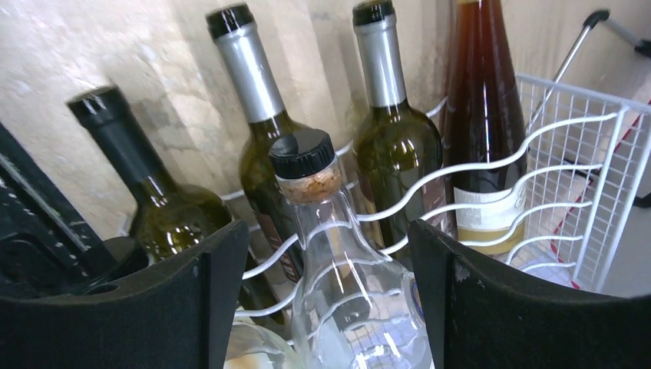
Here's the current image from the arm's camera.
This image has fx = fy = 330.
In the camera's view, would moving the gripper a little to the right bring it sideways nearer to the small white label at column 494, row 218?
[A] no [B] yes
B
If you stood in front of the camera looking at it, would the gold-capped wine bottle at column 484, row 119 be on your right?
[A] no [B] yes
A
Seen from the wrist camera, if the arm fetches the small white label at column 494, row 218 and brings it back to the gripper's starting point, is the trip back a move to the left?
[A] yes [B] no
A
To centre the gold-capped wine bottle at column 484, row 119 in the frame, would a right or left pan of the camera help?
[A] right [B] left
A
If you scatter-plot the objects' pixel coordinates on matplotlib's default y-up axes without inverting them, which of the small white label at column 494, row 218 or the gold-capped wine bottle at column 484, row 119 is plotted lower?
[A] the gold-capped wine bottle [B] the small white label
A
